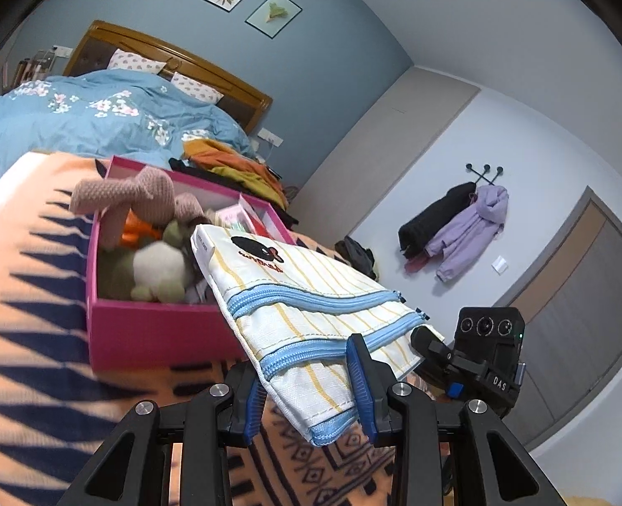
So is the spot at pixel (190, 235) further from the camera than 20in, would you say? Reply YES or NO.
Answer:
NO
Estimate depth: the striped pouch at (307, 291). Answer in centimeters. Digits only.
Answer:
12.9
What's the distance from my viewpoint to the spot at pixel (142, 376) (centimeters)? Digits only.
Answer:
19.1
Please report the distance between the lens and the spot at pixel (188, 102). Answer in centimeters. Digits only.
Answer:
128.4
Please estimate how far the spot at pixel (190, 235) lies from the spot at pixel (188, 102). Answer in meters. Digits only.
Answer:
1.541
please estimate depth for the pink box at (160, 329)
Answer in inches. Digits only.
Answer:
6.7
